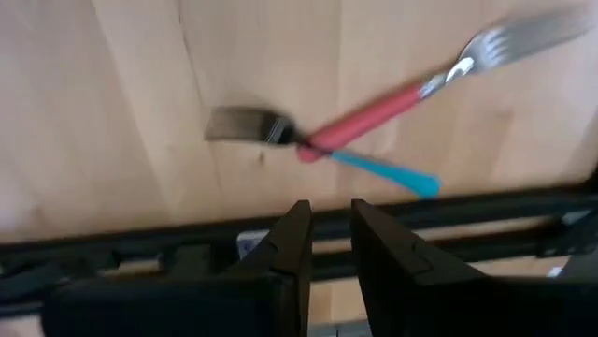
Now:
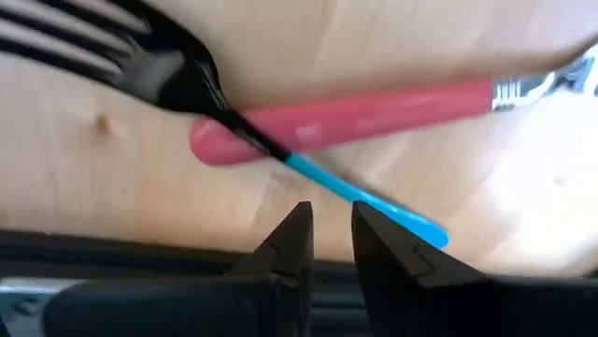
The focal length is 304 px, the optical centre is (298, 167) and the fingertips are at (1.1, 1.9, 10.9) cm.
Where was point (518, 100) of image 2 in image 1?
[435, 89]
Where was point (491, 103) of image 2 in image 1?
[421, 96]
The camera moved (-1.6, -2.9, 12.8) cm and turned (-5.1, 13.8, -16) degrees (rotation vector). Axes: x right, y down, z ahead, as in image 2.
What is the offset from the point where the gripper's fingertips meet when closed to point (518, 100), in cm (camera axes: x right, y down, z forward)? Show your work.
Match in image 1: (435, 89)
Lens distortion: small
Without the rotation = (435, 89) rotated by (5.1, -13.8, 16) degrees = (375, 96)
Disparity in x = 375 − 518 = -143 px
Pixels from centre = 375 − 298 = 77 px
Depth = (focal length × move right − pixels from centre × move ahead) / disparity = (304 × (-1.6) − 77 × 12.8) / (-143) = (-486.4 − 985.6) / (-143) = -1472 / (-143) = 10.3 cm
Right of the camera = (x − centre x) × depth / focal length = (518 − 298) × 10.3 / 304 = 7.5 cm
Down from the camera = (y − centre y) × depth / focal length = (100 − 167) × 10.3 / 304 = -2.3 cm
Offset = (right, down, depth) − fingertips = (7.5, -2.3, 10.3) − (1.1, 1.9, 10.9) = (6.4, -4.2, -0.6) cm
Between the fingers? no
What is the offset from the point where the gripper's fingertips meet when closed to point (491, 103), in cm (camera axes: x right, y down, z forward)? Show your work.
Match in image 1: (421, 96)
Lens distortion: small
Without the rotation = (421, 96) rotated by (5.1, -13.8, 16) degrees = (362, 98)
Disparity in x = 362 − 491 = -129 px
Pixels from centre = 362 − 298 = 64 px
Depth = (focal length × move right − pixels from centre × move ahead) / disparity = (304 × (-1.6) − 64 × 12.8) / (-129) = (-486.4 − 819.2) / (-129) = -1305.6 / (-129) = 10.1 cm
Right of the camera = (x − centre x) × depth / focal length = (491 − 298) × 10.1 / 304 = 6.4 cm
Down from the camera = (y − centre y) × depth / focal length = (103 − 167) × 10.1 / 304 = -2.1 cm
Offset = (right, down, depth) − fingertips = (6.4, -2.1, 10.1) − (1.1, 1.9, 10.9) = (5.3, -4.0, -0.8) cm
Between the fingers? no
